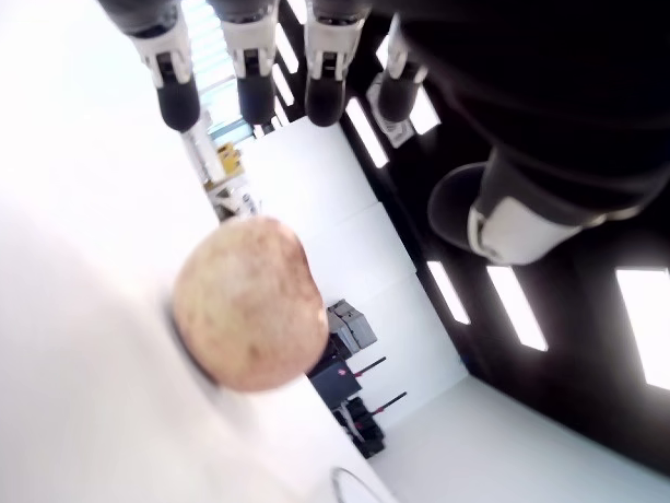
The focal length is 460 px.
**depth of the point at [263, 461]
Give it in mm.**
208 millimetres

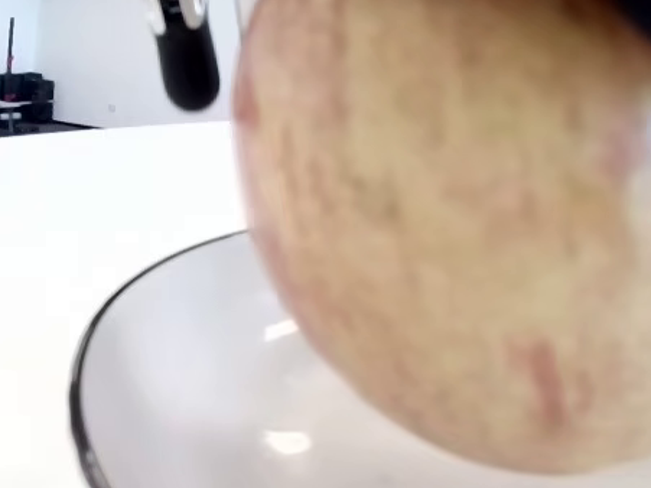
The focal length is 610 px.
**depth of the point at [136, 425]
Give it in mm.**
87 millimetres

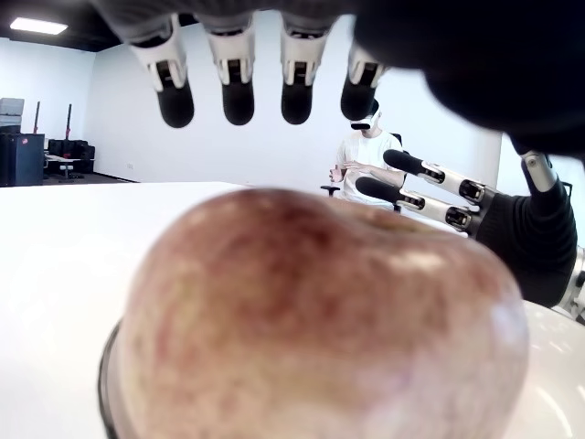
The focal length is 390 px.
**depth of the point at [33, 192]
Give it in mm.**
458 millimetres

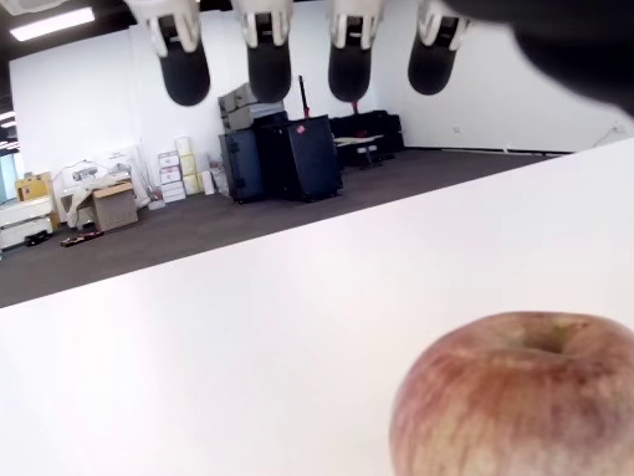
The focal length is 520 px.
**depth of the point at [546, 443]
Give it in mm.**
84 millimetres

